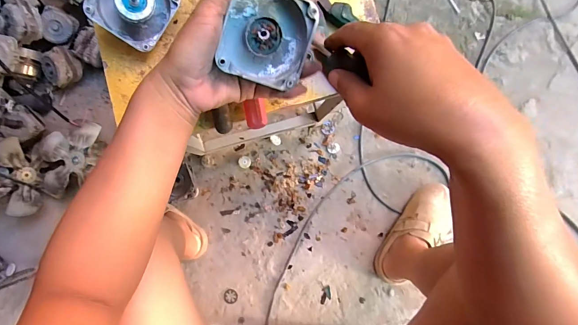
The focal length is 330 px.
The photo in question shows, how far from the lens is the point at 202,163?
793mm

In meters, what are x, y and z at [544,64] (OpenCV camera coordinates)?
(0.595, -0.233, 0.832)

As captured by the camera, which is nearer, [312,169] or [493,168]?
[493,168]

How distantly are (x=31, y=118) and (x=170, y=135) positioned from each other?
690 millimetres

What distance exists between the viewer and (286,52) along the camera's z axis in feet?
1.043

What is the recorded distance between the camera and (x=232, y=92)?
1.009 ft

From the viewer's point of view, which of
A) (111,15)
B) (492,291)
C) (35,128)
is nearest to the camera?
(492,291)

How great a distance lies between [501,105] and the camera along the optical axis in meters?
0.203

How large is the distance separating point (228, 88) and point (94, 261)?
187 mm

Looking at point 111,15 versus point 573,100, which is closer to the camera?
point 111,15

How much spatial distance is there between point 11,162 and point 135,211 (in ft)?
2.176

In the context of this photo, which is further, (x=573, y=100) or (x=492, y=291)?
(x=573, y=100)

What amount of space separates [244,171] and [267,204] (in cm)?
9.7

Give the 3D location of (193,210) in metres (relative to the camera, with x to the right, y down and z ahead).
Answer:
(-0.236, 0.116, 0.788)

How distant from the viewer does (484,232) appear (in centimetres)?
22.8

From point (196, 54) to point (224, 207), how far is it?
57.2 centimetres

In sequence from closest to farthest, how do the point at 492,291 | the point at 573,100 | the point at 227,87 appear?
1. the point at 492,291
2. the point at 227,87
3. the point at 573,100

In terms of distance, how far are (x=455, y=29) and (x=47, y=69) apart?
100.6 centimetres

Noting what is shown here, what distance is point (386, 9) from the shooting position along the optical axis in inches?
33.44

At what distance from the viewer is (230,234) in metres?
0.787

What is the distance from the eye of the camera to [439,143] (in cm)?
20.6

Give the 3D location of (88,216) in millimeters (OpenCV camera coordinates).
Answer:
(-167, 45, 259)

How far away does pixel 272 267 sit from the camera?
782 millimetres
